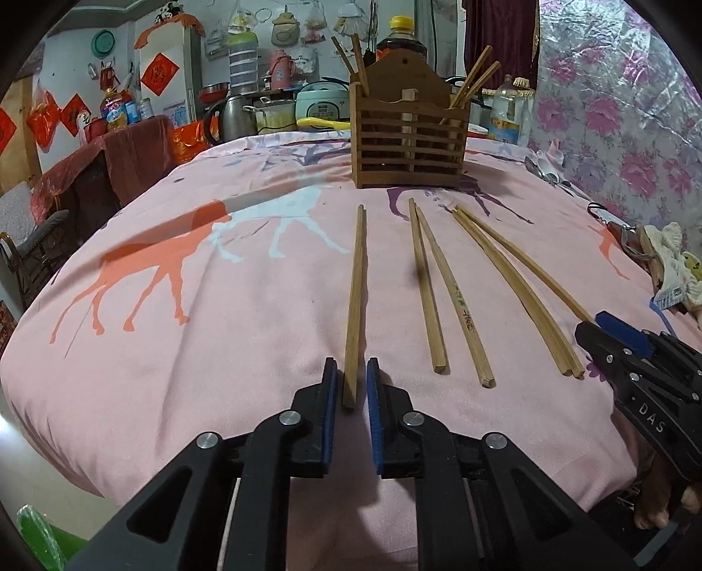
| point (283,86) depth (from camera) | 1.57 m. |
| estimated depth of point (242,176) | 0.37 m. |
| point (198,131) depth from viewpoint | 1.48 m. |
| point (364,73) depth estimate | 0.22 m. |
| camera range gap point (262,84) over point (395,291) | 1.42 m. |
| line length point (262,84) to point (391,446) | 2.46 m. |
